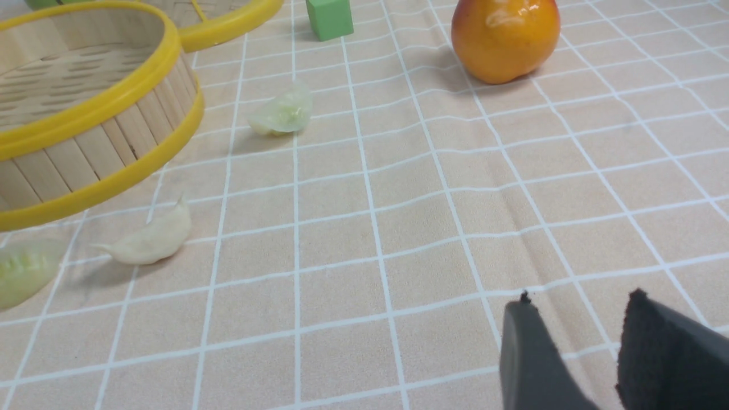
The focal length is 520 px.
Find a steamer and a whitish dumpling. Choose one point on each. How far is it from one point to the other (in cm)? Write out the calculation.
Steamer: at (85, 114), depth ≈ 32.8 cm
Whitish dumpling: at (151, 240), depth ≈ 30.1 cm
Gap across the image ≈ 9.5 cm
Depth gap = 32.8 − 30.1 = 2.7 cm
Straight-line distance = √(gap across the image² + depth gap²) = √(9.5² + 2.7²) = 9.9 cm
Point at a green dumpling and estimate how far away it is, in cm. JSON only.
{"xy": [282, 112], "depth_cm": 39.4}
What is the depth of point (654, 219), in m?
0.286
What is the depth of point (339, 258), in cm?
29.4
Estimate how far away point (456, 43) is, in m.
0.390
